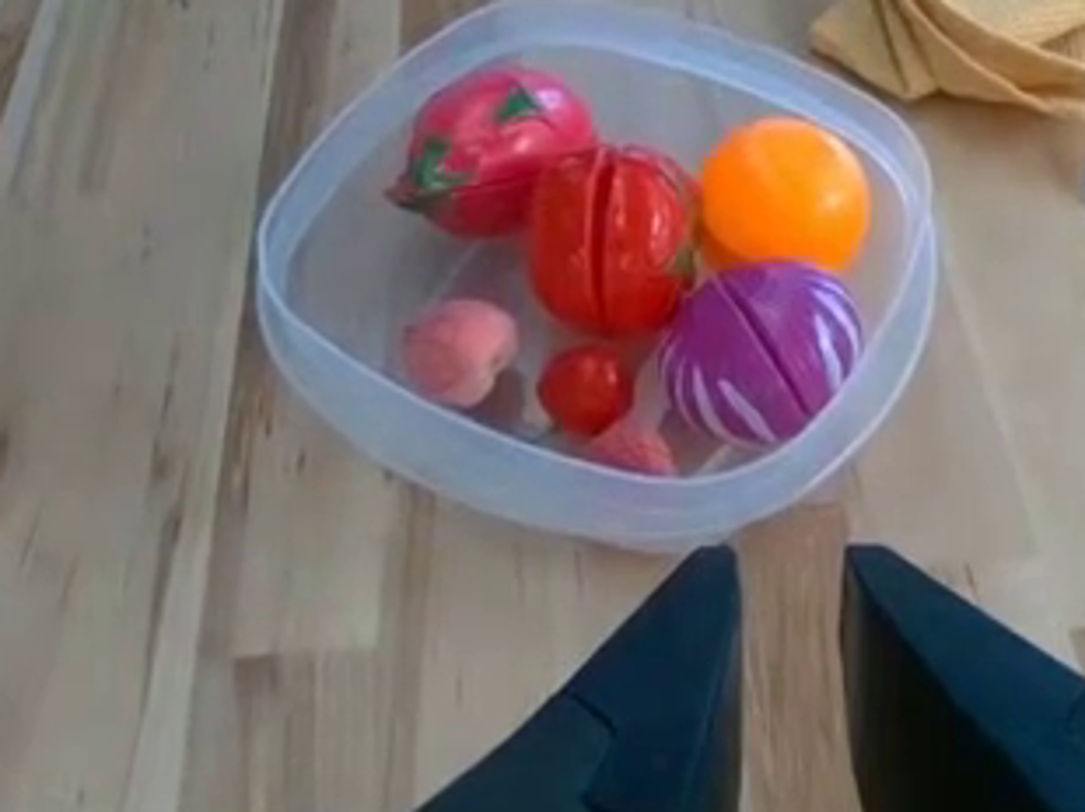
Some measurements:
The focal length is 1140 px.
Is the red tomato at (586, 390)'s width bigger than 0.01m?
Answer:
yes
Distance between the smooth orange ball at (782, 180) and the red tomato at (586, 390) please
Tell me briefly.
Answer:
My estimate is 0.08m.
